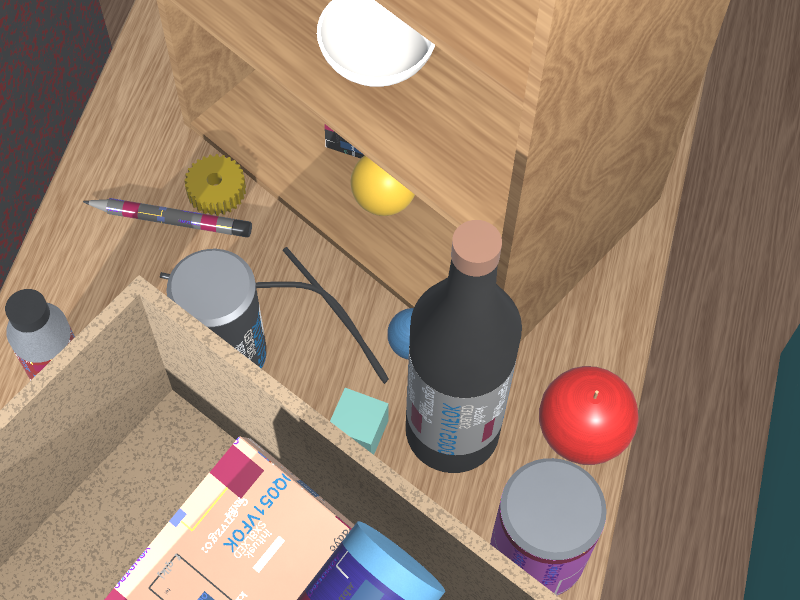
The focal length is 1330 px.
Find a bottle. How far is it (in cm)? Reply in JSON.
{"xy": [462, 356], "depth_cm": 87.8}
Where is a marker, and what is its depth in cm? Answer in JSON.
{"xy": [173, 216], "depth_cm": 114.4}
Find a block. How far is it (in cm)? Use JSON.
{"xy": [361, 418], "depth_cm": 103.5}
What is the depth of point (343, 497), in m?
0.968
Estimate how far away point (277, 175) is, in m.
1.169
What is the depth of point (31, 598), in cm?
100.1
